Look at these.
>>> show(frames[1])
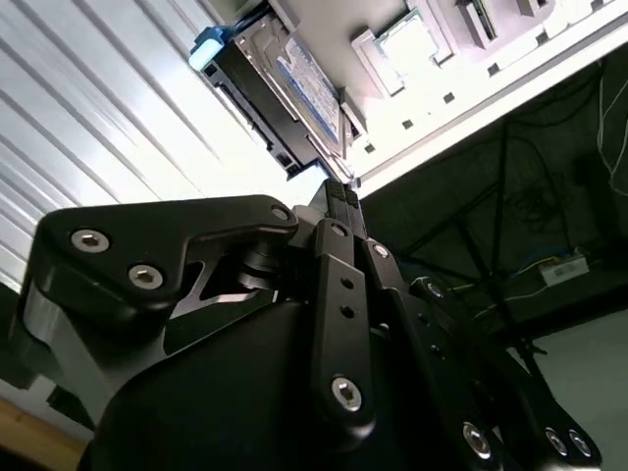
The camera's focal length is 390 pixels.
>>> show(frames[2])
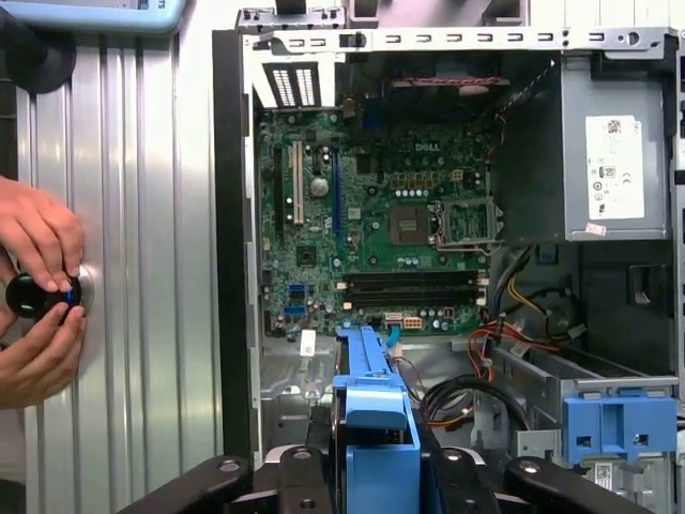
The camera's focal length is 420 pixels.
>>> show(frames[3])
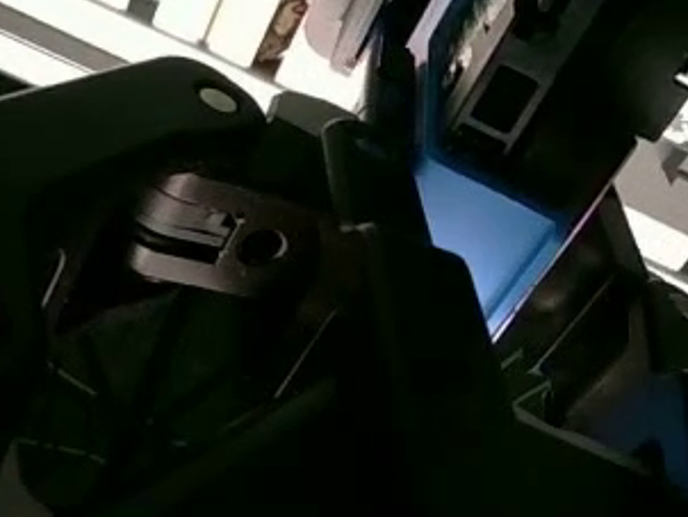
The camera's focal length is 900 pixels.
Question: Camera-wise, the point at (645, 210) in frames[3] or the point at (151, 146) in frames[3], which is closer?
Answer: the point at (151, 146) in frames[3]

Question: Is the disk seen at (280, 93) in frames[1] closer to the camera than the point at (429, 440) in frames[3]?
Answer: no

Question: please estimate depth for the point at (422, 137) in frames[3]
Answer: approximately 4.7in

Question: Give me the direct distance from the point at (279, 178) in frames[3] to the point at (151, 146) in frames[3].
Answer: approximately 0.8in

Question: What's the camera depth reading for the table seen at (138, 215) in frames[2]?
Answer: approximately 18.5in

